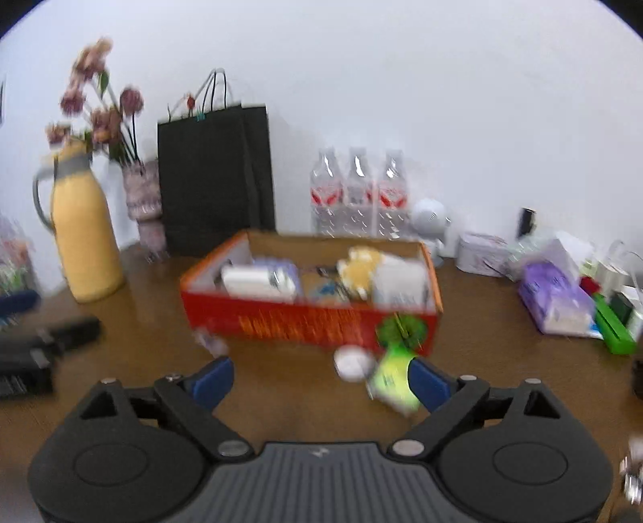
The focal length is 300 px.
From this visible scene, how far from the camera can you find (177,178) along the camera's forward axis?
1.882ft

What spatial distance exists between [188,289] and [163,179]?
0.383 meters

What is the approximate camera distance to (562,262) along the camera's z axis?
1.158 feet

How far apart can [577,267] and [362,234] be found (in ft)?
1.379

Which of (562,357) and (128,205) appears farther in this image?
(128,205)

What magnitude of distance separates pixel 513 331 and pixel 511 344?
0.114 ft

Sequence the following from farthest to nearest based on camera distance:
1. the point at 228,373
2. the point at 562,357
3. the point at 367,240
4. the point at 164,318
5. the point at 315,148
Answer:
the point at 315,148 > the point at 367,240 > the point at 164,318 > the point at 562,357 > the point at 228,373

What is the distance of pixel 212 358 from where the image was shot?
1.143 feet

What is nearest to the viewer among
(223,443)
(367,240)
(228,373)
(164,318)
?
(223,443)

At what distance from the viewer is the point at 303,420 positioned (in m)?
0.271

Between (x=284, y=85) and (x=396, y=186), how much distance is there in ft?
1.064

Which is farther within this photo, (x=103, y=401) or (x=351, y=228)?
(x=351, y=228)

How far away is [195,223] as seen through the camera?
0.608 meters

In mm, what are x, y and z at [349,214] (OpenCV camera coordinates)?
(54, -151, 590)

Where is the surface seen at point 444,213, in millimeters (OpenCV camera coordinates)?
(233, -146, 528)

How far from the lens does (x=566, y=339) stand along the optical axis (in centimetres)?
34.2

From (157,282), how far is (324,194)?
0.380 meters

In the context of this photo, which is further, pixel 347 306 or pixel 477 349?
pixel 477 349

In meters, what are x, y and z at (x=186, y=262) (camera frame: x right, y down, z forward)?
(-0.305, -0.061, 0.621)

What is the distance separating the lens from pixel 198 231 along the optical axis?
0.615 meters

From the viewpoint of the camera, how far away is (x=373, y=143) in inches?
21.65

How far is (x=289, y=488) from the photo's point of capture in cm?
4.5

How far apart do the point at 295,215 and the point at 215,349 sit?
403mm
